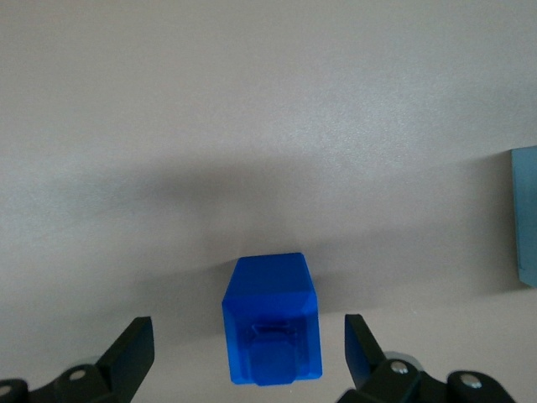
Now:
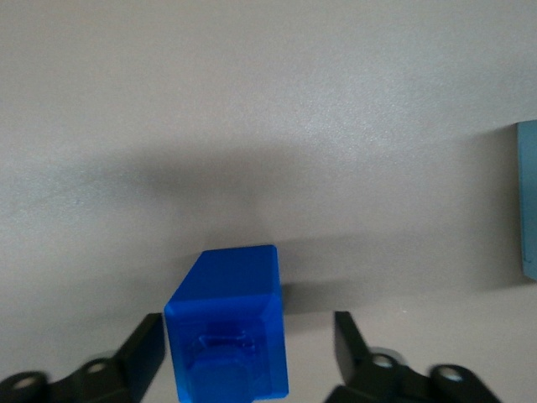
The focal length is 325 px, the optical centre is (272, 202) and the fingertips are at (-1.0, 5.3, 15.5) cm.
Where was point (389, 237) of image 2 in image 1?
[401, 246]
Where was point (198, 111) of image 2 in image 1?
[216, 123]
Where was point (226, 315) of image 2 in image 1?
[273, 307]
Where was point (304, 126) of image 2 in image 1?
[321, 142]
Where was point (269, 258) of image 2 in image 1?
[300, 263]
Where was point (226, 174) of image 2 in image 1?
[250, 184]
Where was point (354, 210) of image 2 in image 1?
[371, 222]
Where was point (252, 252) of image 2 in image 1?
[284, 258]
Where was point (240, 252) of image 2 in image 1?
[272, 257]
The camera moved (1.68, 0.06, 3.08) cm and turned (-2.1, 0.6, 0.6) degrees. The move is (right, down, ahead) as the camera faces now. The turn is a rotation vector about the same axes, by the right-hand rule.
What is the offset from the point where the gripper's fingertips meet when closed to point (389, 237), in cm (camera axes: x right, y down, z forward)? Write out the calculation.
In image 1: (401, 246)
Lens distortion: small
Without the rotation = (401, 246) rotated by (2.1, -0.6, -0.6) degrees = (397, 232)
Disparity in x = 397 - 389 = 8 px, too small to triangulate
Estimated depth ≈ 19.1 cm
Right of the camera = (x - centre x) · depth / focal length = (389 - 272) · 19.1 / 325 = 6.9 cm
Down from the camera = (y - centre y) · depth / focal length = (237 - 202) · 19.1 / 325 = 2.1 cm
From the fingertips = (right, down, depth) - fingertips = (6.9, 2.1, 19.1) - (-1.0, 5.3, 15.5) = (7.9, -3.2, 3.6) cm
Is that point where the fingertips would close? no
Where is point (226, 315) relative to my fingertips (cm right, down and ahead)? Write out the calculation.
In image 1: (273, 307)
Lens distortion: small
Without the rotation = (273, 307) rotated by (2.1, -0.6, -0.6) degrees = (271, 294)
Disparity in x = 271 - 226 = 45 px
Pixels from centre = 271 - 272 = -1 px
Depth = (focal length · move right - pixels from centre · move ahead) / disparity = (325 · 1.68 - (-1) · 3.08) / 45 = (546 - (-3.08)) / 45 = 549.08 / 45 = 12.2 cm
Right of the camera = (x - centre x) · depth / focal length = (226 - 272) · 12.2 / 325 = -1.7 cm
Down from the camera = (y - centre y) · depth / focal length = (315 - 202) · 12.2 / 325 = 4.2 cm
From the fingertips = (right, down, depth) - fingertips = (-1.7, 4.2, 12.2) - (-1.0, 5.3, 15.5) = (-0.7, -1.1, -3.3) cm
Is that point where the fingertips would close? maybe
